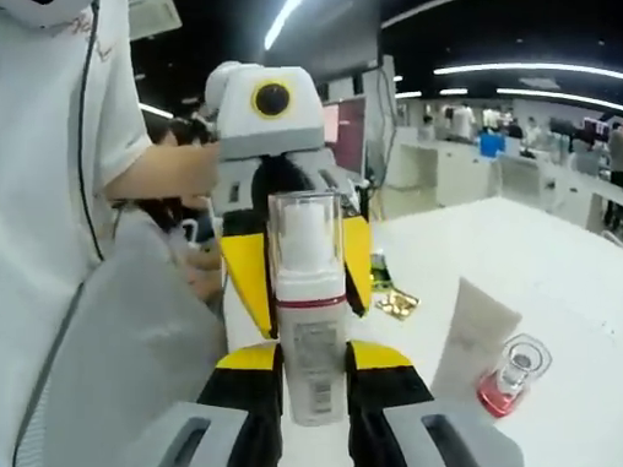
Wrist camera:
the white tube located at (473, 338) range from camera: 156 mm
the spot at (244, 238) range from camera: 118 mm
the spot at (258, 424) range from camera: 57 mm
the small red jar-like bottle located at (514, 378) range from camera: 114 mm
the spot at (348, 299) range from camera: 106 mm
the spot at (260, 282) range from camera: 104 mm
